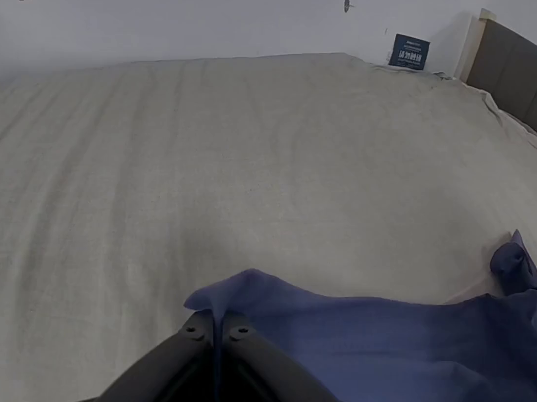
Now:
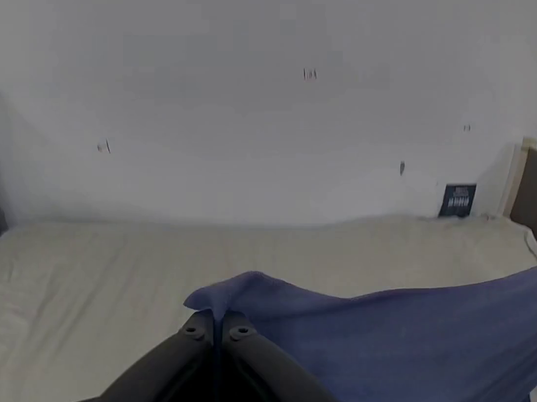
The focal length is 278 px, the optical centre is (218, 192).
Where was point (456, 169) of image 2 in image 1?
[408, 23]
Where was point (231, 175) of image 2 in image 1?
[159, 3]
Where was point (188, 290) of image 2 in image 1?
[106, 102]
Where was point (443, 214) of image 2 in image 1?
[393, 64]
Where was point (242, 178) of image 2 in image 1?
[170, 6]
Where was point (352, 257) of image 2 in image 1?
[291, 76]
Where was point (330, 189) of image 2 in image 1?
[268, 19]
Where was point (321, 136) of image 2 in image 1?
out of view
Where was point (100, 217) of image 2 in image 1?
[25, 73]
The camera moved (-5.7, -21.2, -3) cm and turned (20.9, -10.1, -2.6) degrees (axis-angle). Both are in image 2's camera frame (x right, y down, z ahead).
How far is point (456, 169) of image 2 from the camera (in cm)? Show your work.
Match in image 1: (408, 23)
Lens distortion: too large to triangulate
Depth by eye ~ 76.1 cm
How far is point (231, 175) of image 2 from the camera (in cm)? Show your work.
Match in image 1: (159, 3)
Lens distortion: too large to triangulate
Depth by eye ~ 85.1 cm
